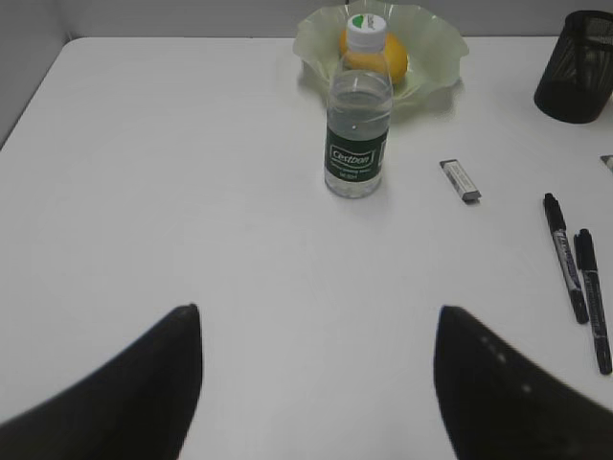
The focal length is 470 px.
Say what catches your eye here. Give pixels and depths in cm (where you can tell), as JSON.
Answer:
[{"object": "water bottle", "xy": [358, 116]}, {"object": "plate", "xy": [431, 39], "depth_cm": 61.3}]

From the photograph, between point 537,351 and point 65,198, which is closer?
point 537,351

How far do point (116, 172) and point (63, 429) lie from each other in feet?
1.529

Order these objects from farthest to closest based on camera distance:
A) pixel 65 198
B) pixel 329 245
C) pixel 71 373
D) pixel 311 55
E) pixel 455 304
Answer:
pixel 311 55 > pixel 65 198 > pixel 329 245 > pixel 455 304 > pixel 71 373

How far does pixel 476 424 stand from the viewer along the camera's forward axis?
94mm

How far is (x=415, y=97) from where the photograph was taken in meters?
0.552

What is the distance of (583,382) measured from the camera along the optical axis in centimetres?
35.6

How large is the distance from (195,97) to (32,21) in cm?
21.4

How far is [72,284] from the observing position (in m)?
0.407

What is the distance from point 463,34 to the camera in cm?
69.1

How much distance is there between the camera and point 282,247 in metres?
0.436

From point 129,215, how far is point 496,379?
42.8cm

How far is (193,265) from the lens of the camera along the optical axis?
16.60 inches

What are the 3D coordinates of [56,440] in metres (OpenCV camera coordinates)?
(-0.034, 0.031, 0.065)

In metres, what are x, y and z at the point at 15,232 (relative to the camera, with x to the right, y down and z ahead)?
(-0.271, 0.017, 0.443)

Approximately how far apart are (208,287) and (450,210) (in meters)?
0.246

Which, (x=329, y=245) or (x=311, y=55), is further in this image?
(x=311, y=55)

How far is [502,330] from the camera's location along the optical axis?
15.13 inches
